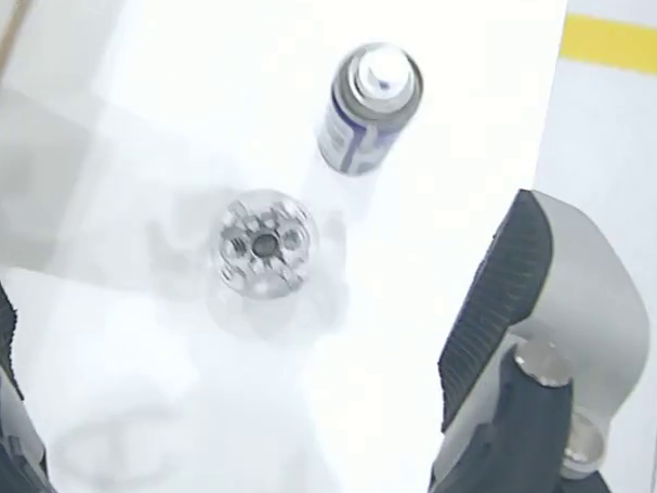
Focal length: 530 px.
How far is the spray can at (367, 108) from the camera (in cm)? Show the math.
Real size ≈ 4.0 cm
Opposite edges: (330, 90), (404, 127)
Size in pixels = √((404 - 330)² + (127 - 90)²) = 83 px
Depth = focal length × real size / size in pixels = 530 × 4.0 / 83 = 25.5 cm
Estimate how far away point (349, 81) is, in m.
0.251
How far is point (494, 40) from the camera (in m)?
0.362
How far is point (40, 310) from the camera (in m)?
0.343
